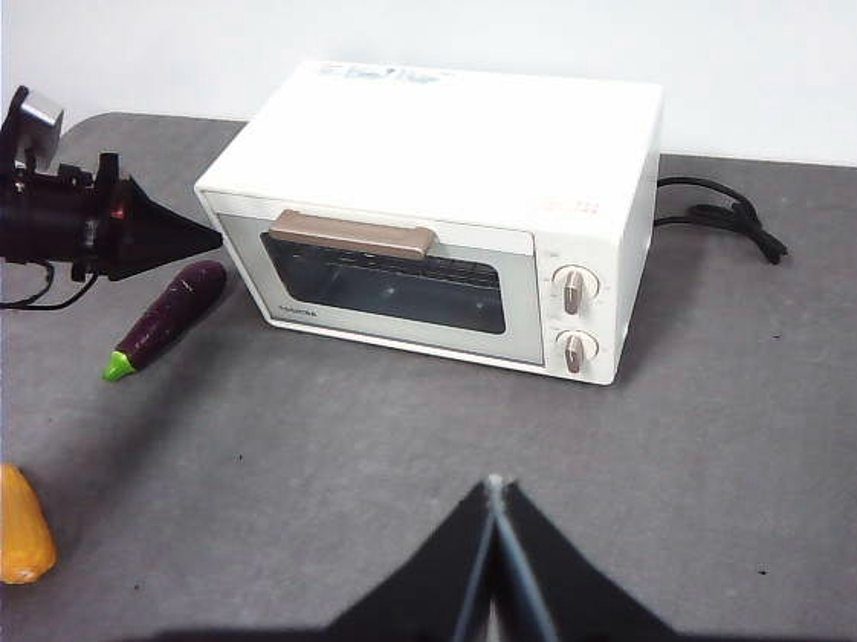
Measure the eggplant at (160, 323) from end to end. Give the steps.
Physical size ≈ 17.4 cm
Endpoints: (105, 379), (220, 263)
Size in the image = sqrt((220 - 105)^2 + (379 - 263)^2) = 163 px
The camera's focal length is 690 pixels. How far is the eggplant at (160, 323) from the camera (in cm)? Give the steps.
Depth = focal length * physical size / size in the image = 690 * 17.4 / 163 = 73.7 cm
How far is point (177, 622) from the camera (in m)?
0.556
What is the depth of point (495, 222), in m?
0.518
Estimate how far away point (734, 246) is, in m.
0.770
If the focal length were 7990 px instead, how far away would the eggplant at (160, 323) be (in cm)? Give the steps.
Depth = focal length * physical size / size in the image = 7990 * 17.4 / 163 = 852.9 cm
